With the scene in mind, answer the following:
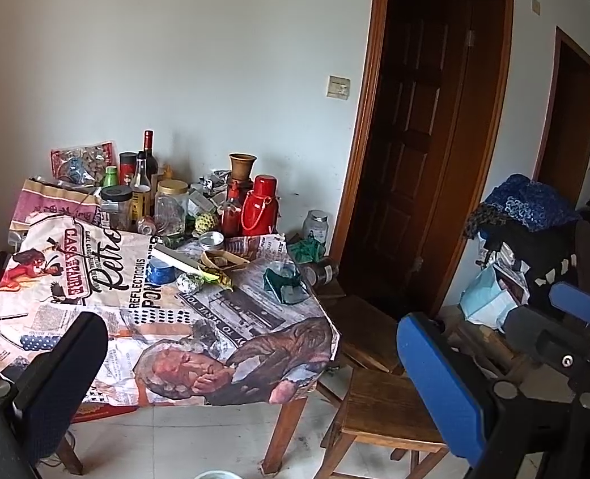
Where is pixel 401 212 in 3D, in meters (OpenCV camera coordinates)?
(0.693, -0.166, 2.186)

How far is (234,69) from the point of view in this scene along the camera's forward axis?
1094 mm

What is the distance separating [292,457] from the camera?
3.612 ft

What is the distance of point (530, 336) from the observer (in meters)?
0.12

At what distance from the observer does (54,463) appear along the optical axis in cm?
77.7

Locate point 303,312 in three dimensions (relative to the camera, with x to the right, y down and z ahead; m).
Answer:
(0.021, 0.160, 0.760)

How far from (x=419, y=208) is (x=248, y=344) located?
5.592ft

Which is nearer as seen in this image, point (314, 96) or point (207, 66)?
point (207, 66)

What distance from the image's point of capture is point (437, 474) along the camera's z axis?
1.07m

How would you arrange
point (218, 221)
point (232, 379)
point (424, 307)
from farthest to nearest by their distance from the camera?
point (424, 307), point (218, 221), point (232, 379)

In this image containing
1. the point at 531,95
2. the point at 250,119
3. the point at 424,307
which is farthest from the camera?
the point at 424,307

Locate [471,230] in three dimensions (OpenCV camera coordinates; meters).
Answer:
(0.946, -0.034, 1.696)

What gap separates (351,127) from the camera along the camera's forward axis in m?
1.33

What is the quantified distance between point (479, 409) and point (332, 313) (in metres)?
1.17

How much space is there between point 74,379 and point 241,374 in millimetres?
634

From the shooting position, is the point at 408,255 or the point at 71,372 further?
the point at 408,255

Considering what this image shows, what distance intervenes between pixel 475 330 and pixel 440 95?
1302 millimetres

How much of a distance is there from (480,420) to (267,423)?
4.389 feet

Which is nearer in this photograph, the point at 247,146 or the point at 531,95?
the point at 247,146

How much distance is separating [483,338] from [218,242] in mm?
1357

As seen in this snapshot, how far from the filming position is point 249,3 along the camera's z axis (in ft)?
3.26

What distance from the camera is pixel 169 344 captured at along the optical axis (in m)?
0.59

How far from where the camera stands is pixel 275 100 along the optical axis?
1.19m
